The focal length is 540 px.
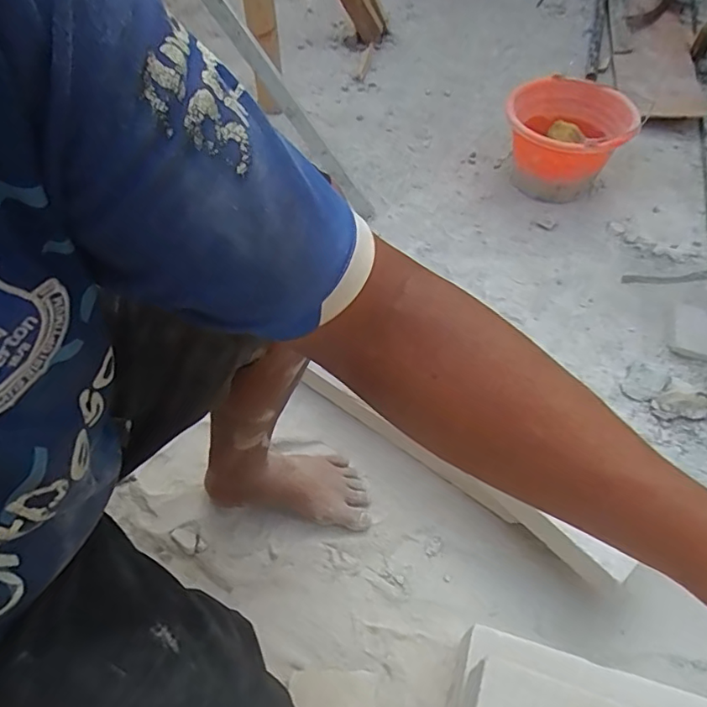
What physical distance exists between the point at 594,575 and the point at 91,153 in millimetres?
651

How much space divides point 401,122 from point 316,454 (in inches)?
39.73

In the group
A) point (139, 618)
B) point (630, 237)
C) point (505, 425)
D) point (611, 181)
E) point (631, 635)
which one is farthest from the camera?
point (611, 181)

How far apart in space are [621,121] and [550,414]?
1.05 meters

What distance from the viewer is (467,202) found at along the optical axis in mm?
1176

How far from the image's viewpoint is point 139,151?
20.4cm

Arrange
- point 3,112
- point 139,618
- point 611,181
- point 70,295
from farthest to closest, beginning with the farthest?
point 611,181, point 139,618, point 70,295, point 3,112

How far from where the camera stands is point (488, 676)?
0.46m

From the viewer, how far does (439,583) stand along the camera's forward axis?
699 mm

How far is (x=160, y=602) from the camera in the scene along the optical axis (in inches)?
15.20

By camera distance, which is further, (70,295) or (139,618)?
(139,618)

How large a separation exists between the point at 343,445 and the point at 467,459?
520 millimetres

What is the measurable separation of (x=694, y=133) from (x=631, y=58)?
1.496ft

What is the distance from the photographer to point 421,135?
4.487 feet

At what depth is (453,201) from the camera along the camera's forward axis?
1.19 m

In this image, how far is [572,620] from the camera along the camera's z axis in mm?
670

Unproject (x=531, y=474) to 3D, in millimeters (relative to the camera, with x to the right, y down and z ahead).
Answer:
(98, 67, 298)

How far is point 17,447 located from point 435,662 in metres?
0.55

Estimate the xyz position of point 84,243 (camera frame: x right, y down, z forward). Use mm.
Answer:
(-117, -48, 236)

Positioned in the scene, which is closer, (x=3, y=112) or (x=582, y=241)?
(x=3, y=112)

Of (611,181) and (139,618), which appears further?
(611,181)

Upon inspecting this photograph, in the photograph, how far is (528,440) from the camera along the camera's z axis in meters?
0.29

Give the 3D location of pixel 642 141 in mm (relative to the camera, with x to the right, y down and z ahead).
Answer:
(724, -531, 1357)
